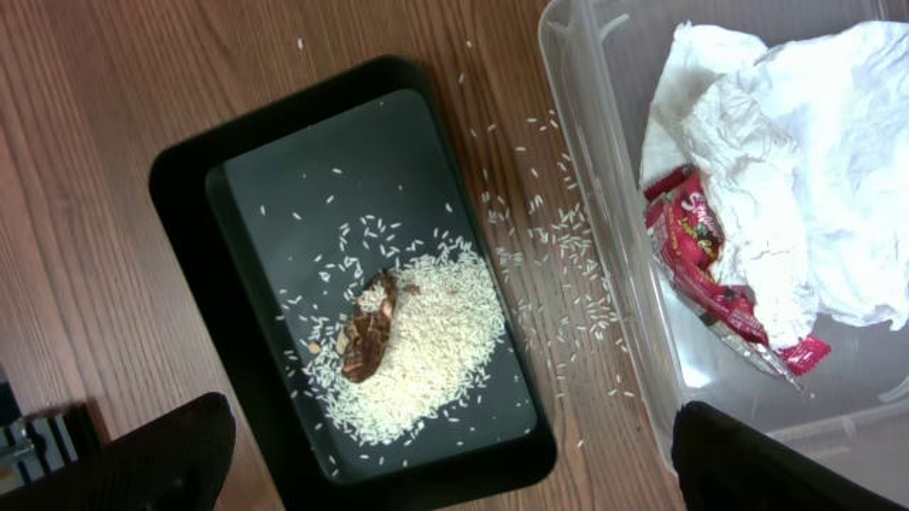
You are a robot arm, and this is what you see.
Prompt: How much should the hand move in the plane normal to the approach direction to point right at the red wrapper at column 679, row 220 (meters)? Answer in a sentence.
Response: The in-plane displacement from the gripper axis to the red wrapper at column 679, row 220 amounts to 0.128 m right and 0.025 m down.

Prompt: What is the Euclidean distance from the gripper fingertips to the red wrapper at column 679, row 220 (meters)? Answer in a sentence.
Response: Right now, the red wrapper at column 679, row 220 is 0.220 m from the gripper tips.

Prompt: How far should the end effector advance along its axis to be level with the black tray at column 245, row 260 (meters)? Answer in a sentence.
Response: To be level with the black tray at column 245, row 260, the gripper must still advance 0.217 m.

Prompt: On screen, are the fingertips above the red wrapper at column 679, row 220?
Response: No.

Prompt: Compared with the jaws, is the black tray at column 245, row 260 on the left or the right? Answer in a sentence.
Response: Horizontally, the black tray at column 245, row 260 is offset from the gripper to the left.

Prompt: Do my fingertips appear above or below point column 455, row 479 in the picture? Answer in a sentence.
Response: The fingertips appear above point column 455, row 479 in the picture.

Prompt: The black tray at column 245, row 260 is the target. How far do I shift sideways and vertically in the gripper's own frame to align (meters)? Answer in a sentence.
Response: In the gripper's own frame, pointing the fingers straight at the black tray at column 245, row 260 calls for a shift of 0.148 m left and 0.072 m down.

